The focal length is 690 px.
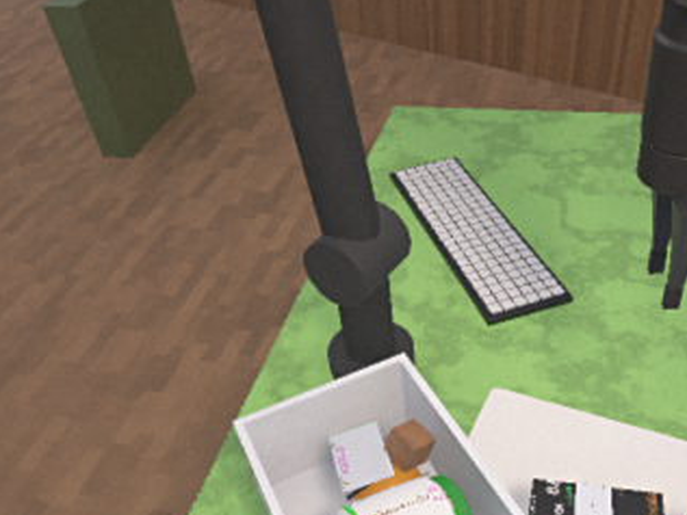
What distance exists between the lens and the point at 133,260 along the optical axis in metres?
2.566

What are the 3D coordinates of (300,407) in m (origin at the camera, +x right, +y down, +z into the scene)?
(-0.046, 0.162, 0.728)

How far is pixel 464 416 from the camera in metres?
0.831

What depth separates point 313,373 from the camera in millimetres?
923

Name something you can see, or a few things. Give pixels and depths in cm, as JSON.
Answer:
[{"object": "card", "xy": [360, 457], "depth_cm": 68.9}]

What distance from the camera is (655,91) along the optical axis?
18.84 inches

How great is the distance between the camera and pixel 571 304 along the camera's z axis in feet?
3.187

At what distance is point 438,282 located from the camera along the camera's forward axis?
3.428 feet

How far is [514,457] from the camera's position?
77.0cm

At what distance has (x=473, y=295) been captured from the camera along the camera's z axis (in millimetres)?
990

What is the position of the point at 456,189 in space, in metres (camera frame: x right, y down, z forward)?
(0.196, -0.113, 1.213)
